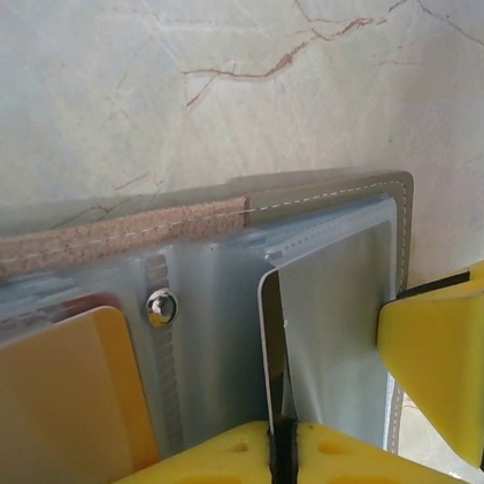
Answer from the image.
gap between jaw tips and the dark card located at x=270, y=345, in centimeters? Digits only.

2.3

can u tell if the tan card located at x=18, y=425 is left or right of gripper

left

